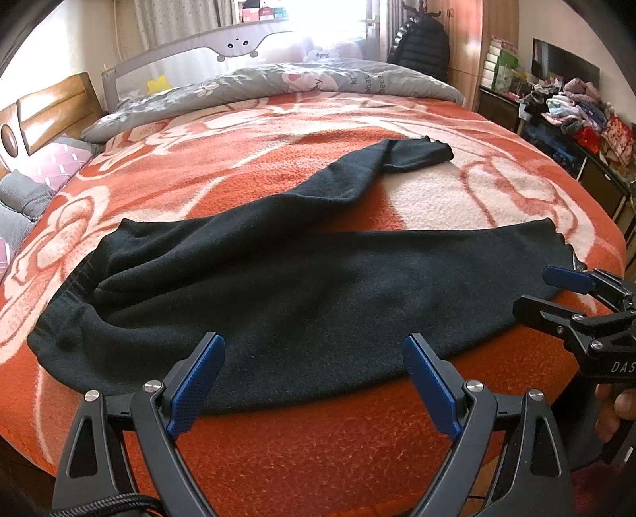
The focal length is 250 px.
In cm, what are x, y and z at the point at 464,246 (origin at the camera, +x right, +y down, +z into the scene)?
(16.1, -2.3, 22.4)

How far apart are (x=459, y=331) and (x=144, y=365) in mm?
254

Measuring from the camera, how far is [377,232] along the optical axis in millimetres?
238

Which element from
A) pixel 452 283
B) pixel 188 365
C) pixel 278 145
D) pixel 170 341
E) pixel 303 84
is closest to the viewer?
pixel 188 365

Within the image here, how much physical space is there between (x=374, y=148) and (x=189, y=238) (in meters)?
0.32

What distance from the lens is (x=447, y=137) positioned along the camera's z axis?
20.19 inches

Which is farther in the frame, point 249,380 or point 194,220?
point 194,220

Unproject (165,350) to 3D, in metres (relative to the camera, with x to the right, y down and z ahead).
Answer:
(-0.116, 0.065, 0.162)

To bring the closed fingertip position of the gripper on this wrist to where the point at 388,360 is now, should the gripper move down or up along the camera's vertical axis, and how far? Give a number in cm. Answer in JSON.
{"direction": "down", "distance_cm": 2.9}

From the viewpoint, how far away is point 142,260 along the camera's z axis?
0.22 m

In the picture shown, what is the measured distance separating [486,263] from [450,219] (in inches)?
3.55

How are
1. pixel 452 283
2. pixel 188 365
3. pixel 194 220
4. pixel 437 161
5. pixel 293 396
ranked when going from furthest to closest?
pixel 437 161
pixel 194 220
pixel 452 283
pixel 293 396
pixel 188 365

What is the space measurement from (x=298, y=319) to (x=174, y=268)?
0.420 ft

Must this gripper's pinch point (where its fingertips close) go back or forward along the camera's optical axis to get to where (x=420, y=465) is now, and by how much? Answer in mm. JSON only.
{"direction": "back", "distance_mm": 22}

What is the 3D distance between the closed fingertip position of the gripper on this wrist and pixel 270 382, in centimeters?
5.4

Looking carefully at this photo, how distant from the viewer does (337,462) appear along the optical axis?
4.61 inches

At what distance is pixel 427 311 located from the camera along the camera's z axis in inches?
7.10

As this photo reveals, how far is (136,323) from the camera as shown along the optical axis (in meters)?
0.18

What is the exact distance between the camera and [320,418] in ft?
0.45

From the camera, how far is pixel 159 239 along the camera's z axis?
0.758 feet

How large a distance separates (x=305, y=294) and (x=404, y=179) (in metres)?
0.25

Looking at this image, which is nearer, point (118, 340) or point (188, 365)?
point (188, 365)

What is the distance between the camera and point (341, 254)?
224mm

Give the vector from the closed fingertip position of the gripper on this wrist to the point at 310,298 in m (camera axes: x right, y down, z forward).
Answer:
(-0.001, -0.011, 0.063)

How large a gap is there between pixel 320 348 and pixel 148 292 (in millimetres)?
173

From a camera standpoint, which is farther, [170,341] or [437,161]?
[437,161]

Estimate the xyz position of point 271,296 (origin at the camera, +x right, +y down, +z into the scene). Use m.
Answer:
(-0.033, 0.022, 0.197)
